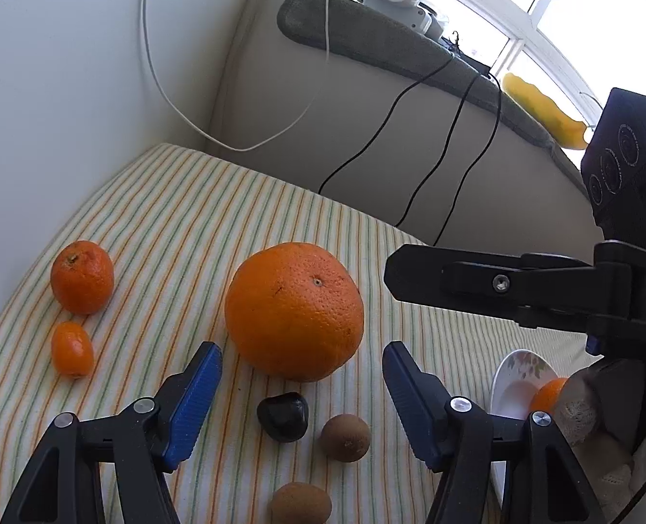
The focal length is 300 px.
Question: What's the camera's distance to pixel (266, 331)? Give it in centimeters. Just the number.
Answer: 12.2

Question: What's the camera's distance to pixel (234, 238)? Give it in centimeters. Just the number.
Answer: 20.3

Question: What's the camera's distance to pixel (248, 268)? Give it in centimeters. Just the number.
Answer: 13.7

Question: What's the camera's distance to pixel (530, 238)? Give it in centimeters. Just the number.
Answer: 46.0

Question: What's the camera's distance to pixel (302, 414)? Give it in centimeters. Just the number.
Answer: 12.7

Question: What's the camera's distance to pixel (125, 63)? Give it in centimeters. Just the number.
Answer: 13.7

